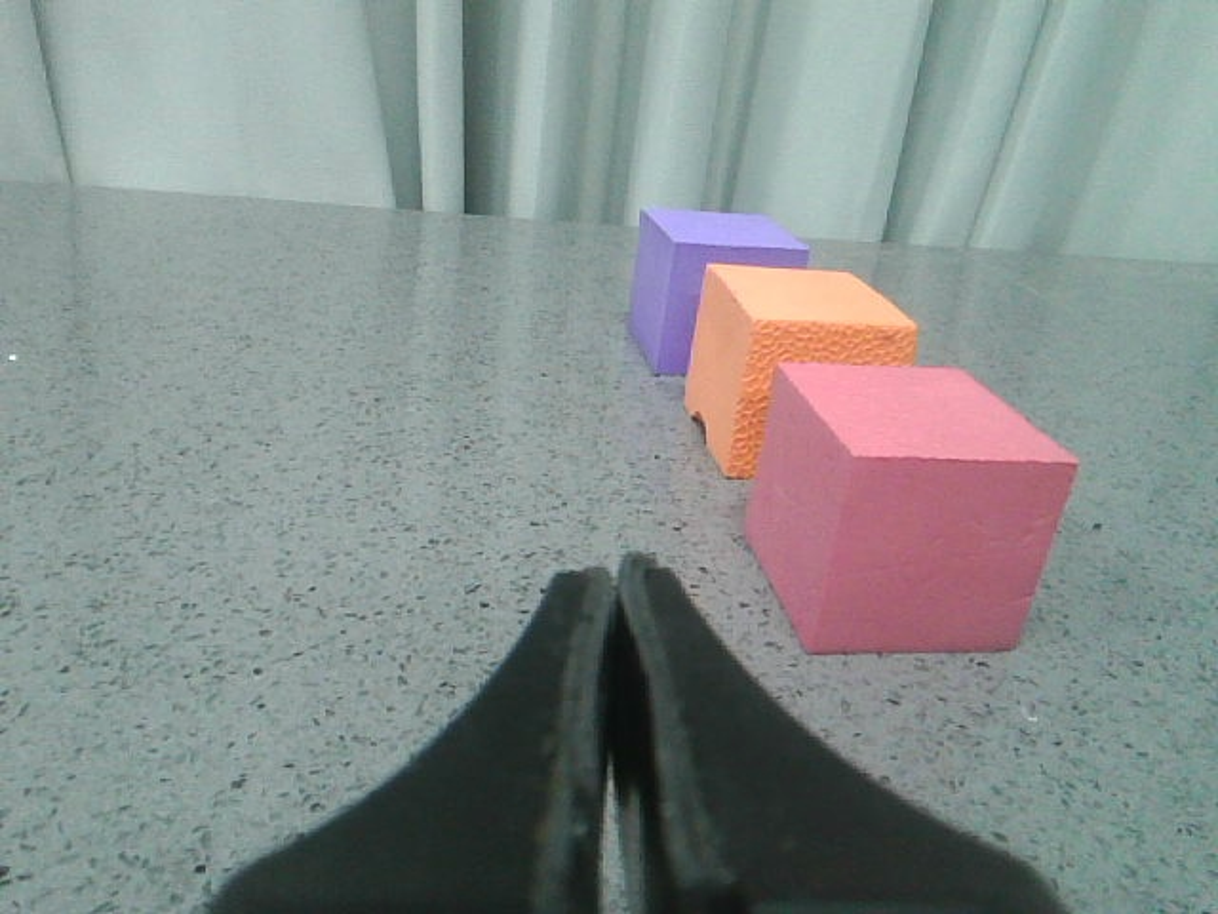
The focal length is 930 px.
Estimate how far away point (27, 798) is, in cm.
17.7
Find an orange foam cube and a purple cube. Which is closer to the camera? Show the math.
Orange foam cube: at (764, 315), depth ≈ 30.6 cm
Purple cube: at (678, 238), depth ≈ 38.6 cm
Compare the depths: 30.6 < 38.6
Closer to the camera: orange foam cube
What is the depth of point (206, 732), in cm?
19.7
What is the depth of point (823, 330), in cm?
30.7
